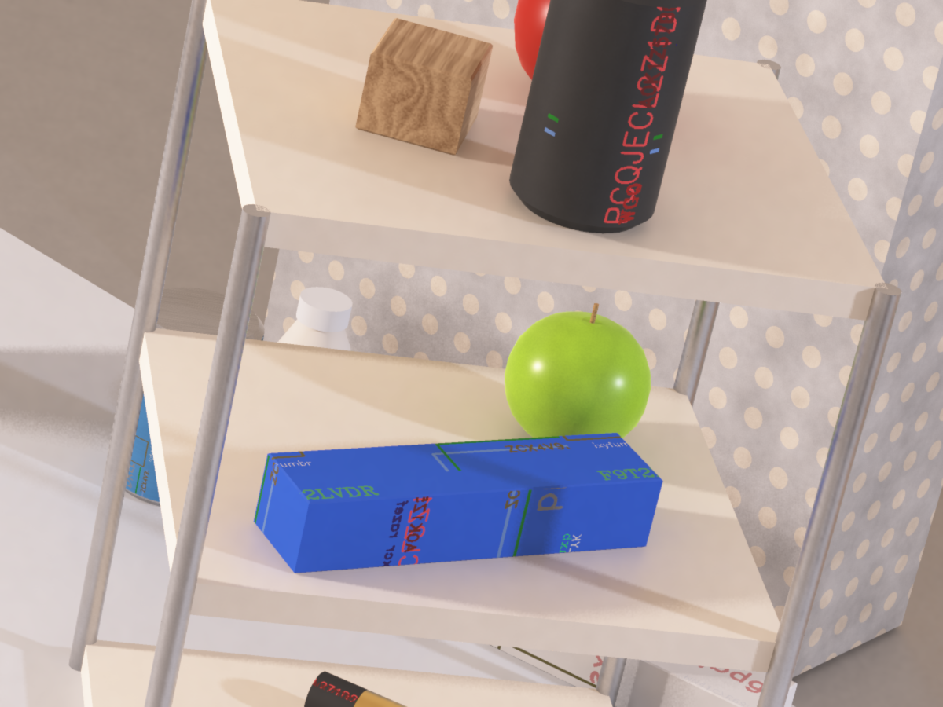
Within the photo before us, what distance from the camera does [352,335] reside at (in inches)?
154.46

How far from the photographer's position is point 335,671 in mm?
2061

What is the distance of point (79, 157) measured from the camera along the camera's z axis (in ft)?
14.621

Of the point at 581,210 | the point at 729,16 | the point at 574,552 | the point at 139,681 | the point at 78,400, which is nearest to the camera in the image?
the point at 581,210

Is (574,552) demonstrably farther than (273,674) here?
No

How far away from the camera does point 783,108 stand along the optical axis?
188.9 cm

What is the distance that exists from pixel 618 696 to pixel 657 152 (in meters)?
0.503

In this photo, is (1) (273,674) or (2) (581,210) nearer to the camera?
(2) (581,210)

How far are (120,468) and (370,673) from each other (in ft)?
0.614

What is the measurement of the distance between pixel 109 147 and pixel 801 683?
121.6cm

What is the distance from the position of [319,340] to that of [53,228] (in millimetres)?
2141

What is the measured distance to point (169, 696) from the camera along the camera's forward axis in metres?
1.759

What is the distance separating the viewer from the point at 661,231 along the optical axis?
172.6 centimetres

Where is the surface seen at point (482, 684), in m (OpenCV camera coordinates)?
(0.006, 0.179, 2.080)

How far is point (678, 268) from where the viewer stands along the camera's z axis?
5.577ft

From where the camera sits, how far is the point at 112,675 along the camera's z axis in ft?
6.600

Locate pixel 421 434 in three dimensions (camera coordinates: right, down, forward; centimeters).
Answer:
(-2.5, 4.0, 191.4)
